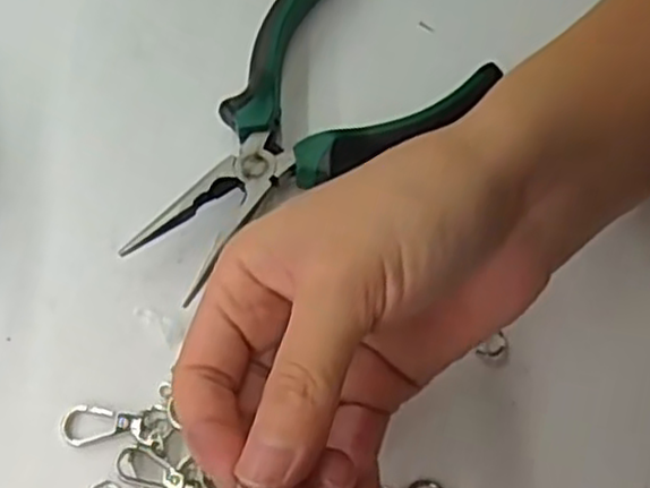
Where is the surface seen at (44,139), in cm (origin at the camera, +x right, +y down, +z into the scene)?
(-11.6, -4.3, 33.2)

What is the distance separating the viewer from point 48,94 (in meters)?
0.34

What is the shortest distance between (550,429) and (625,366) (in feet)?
0.12

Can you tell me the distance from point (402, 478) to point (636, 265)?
118 mm

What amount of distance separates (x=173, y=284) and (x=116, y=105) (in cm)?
8.7

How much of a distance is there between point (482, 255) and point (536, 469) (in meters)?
0.09

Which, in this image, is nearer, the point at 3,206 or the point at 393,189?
the point at 393,189

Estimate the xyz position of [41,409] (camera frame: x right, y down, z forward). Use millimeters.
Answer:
(-100, 58, 285)

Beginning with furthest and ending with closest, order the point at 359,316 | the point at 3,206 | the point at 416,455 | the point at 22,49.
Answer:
the point at 22,49 → the point at 3,206 → the point at 416,455 → the point at 359,316

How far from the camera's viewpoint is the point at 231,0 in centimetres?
35.5

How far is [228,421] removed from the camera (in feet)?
0.72

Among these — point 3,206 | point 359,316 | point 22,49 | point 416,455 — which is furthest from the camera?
point 22,49

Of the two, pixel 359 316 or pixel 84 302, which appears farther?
pixel 84 302

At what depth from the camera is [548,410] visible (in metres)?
0.29

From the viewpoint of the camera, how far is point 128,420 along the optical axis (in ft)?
0.92

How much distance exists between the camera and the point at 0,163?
0.33 m

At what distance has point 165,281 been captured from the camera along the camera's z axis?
30.6 cm

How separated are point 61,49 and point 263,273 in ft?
0.58

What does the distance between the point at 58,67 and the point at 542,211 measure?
0.712 ft

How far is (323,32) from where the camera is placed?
35.8 cm

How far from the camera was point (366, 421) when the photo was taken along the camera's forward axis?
0.810ft

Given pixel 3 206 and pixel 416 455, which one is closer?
pixel 416 455

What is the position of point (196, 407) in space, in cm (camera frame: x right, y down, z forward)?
(-3.5, 4.3, 21.8)
